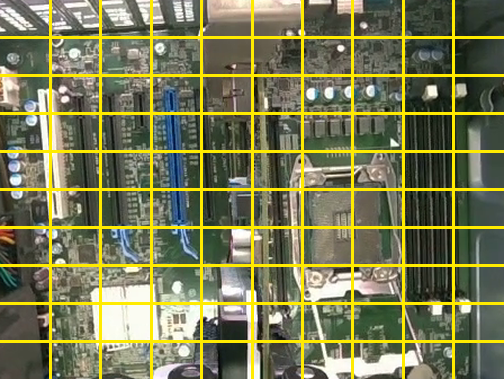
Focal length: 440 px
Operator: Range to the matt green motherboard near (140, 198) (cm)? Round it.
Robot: Somewhere near 30 cm.
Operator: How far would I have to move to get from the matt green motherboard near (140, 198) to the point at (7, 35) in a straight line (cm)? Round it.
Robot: About 14 cm.
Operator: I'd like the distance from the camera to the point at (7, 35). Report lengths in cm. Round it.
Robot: About 28 cm from the camera.
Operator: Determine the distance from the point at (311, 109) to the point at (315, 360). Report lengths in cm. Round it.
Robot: Close to 18 cm.
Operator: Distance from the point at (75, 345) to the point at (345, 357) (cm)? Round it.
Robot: Looks like 20 cm.
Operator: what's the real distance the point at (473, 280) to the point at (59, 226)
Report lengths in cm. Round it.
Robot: Roughly 30 cm.
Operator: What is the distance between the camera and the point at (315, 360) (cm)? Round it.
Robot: Roughly 32 cm.
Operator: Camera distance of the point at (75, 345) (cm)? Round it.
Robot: Its depth is about 30 cm.
